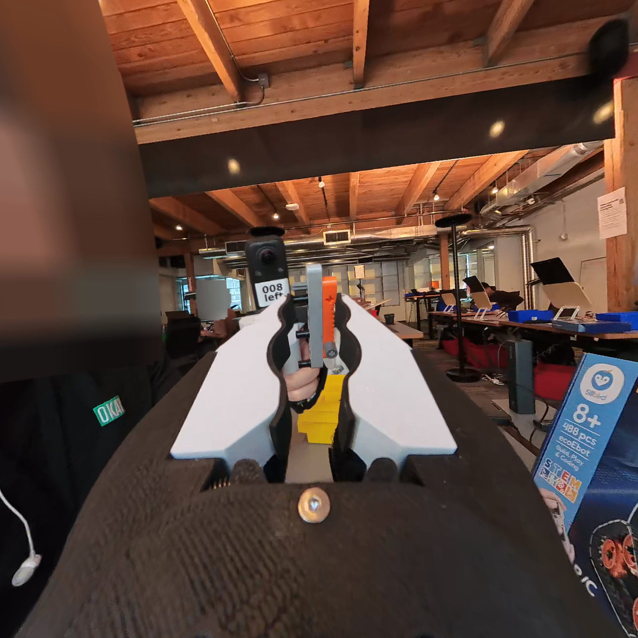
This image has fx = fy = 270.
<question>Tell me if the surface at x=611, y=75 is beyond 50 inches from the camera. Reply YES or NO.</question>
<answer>YES</answer>
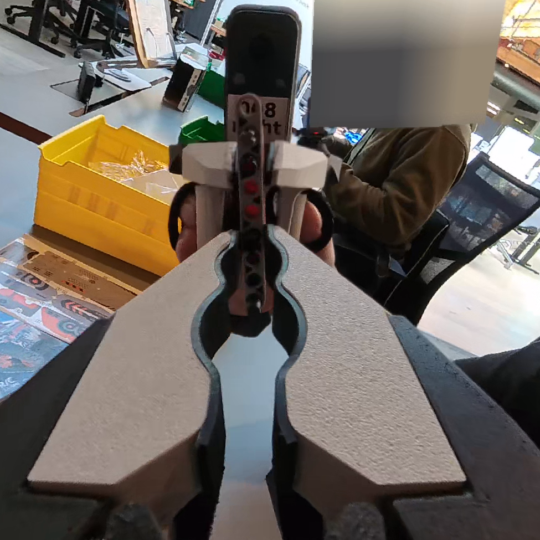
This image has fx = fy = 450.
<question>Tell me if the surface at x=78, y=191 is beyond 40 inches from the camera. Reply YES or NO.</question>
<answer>NO</answer>
